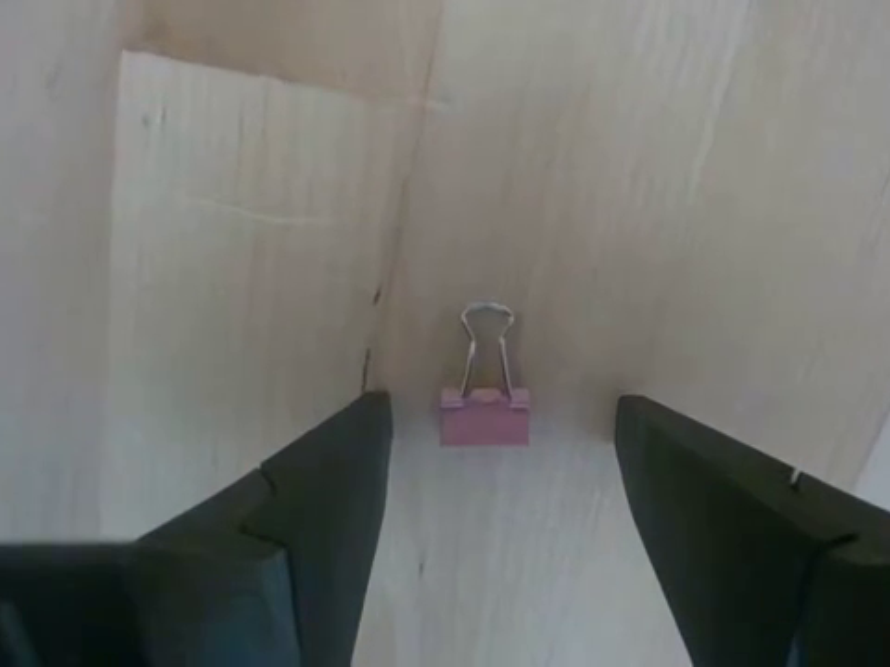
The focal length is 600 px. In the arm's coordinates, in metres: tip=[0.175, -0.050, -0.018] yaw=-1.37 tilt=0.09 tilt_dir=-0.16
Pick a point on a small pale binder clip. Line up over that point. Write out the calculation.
Small pale binder clip: pixel (484, 414)
Where the gripper would land: (494, 431)
Gap right in the picture ≈ -0.002 m
Gap up in the picture ≈ 0.005 m
Picture right, in the arm's axes = (cos(yaw), sin(yaw)) = (cos(-1.37), sin(-1.37)) = (0.199, -0.980)
Picture up, in the arm's axes = (-sin(yaw), cos(yaw)) = (0.980, 0.199)
Move = gap right · picture right + gap up · picture up = -0.002 · (0.199, -0.980) + 0.005 · (0.980, 0.199) = (0.005, 0.003) m
Goal = tip + move = (0.175, -0.050) + (0.005, 0.003) = (0.180, -0.047) m
Distance to move = √(0.005² + 0.003²) = 0.006 m
Lined up before moving (within 0.02 m)? 0.006 < 0.02, so yes
